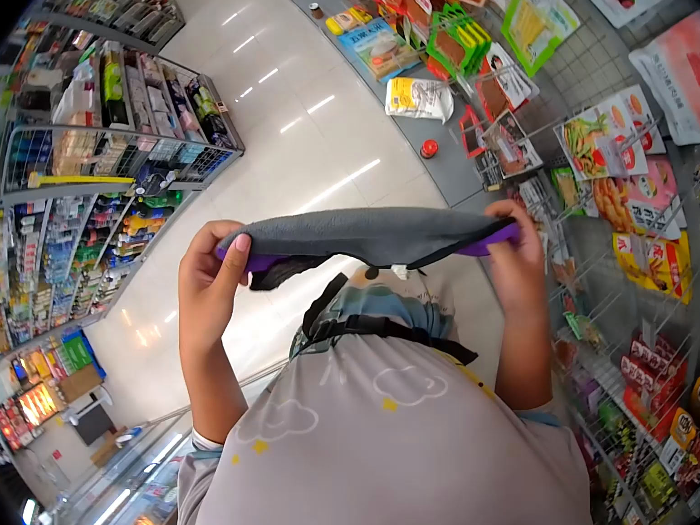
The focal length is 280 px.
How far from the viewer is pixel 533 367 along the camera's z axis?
0.284 metres

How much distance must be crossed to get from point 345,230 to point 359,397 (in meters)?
0.157

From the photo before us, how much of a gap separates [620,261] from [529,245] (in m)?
0.572

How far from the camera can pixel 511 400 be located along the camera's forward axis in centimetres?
31.8

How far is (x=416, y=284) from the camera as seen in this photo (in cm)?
52.1

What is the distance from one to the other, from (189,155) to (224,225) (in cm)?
122.3

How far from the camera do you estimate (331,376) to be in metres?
0.287

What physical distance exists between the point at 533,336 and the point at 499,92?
0.709m

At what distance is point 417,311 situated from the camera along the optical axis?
424mm

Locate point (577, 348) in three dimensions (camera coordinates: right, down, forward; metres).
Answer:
(1.084, 0.413, 0.955)

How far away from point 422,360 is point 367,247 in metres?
0.141

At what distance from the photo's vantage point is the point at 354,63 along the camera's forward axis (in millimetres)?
1200

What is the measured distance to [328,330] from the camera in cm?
38.8

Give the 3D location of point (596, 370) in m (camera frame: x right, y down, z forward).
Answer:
(1.163, 0.517, 0.855)

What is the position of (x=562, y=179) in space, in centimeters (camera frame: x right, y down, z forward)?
(67.0, -27.0, 66.3)

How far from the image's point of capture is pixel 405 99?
3.780 ft

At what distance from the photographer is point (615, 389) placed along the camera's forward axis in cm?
64.7

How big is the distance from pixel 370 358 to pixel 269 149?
1552mm
